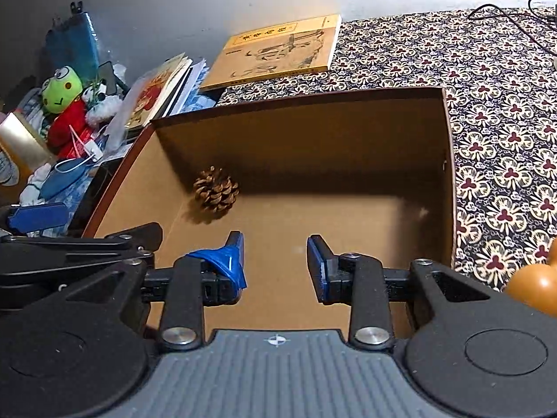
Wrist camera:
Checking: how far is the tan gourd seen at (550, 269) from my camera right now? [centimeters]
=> It's about 15.5 centimeters away.
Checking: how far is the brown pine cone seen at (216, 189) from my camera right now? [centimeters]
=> It's about 34.5 centimeters away.
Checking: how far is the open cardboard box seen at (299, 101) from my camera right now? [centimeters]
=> It's about 28.5 centimeters away.
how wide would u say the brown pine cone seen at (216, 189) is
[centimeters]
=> I'd say 5.0 centimeters.
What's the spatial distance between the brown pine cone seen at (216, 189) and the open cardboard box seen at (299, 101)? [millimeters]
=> They're about 133 millimeters apart.
